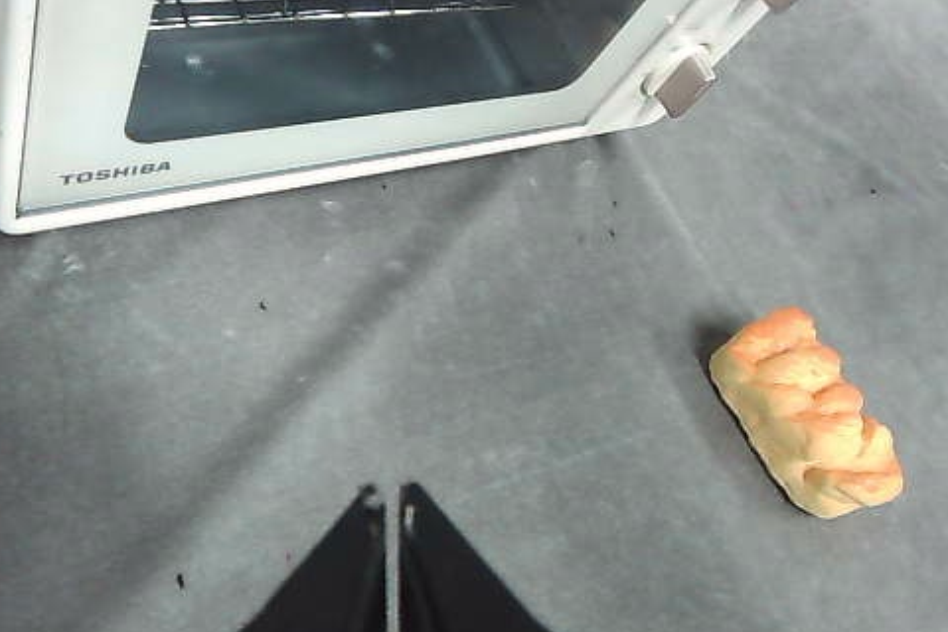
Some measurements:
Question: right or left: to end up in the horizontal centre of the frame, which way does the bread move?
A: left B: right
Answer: A

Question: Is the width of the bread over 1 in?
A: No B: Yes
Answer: B

